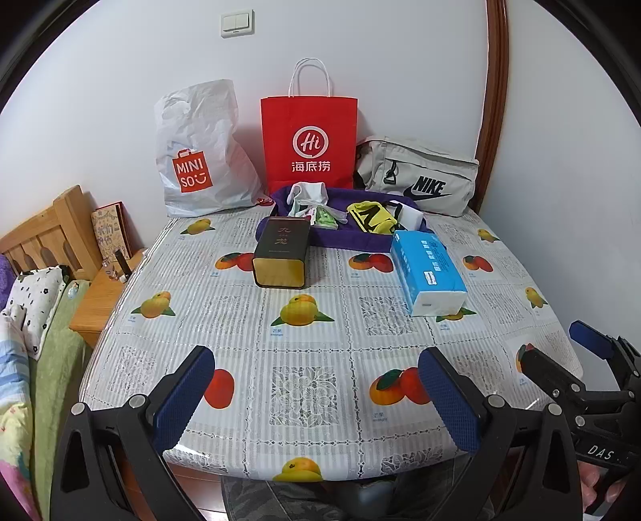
what's the real distance pixel 374,370 to pixel 259,255
Round it.
0.23 m
what's the real distance pixel 138,194 to pixel 299,124
Round it.
0.59 m
what's the real distance pixel 354,85 to pixel 124,379
Round it.
0.83 m
How much distance separates the camera from pixel 259,255? Round it.
0.36 m
